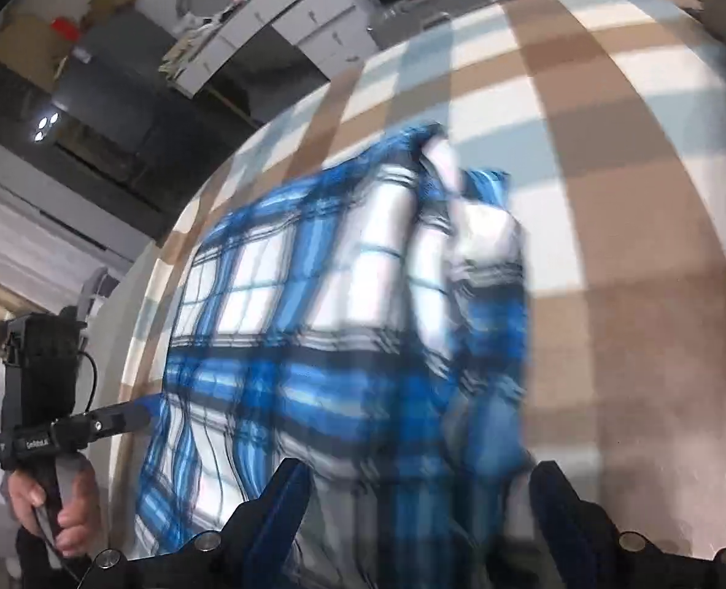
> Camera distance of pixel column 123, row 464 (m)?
roughly 0.431 m
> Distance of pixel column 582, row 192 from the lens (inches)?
roughly 6.3 in
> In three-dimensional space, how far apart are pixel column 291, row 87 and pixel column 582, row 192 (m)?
roughly 1.722 m
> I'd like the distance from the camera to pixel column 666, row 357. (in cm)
roughly 10.3 cm
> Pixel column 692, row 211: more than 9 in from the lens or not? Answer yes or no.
no
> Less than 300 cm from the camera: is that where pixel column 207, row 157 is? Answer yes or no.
yes
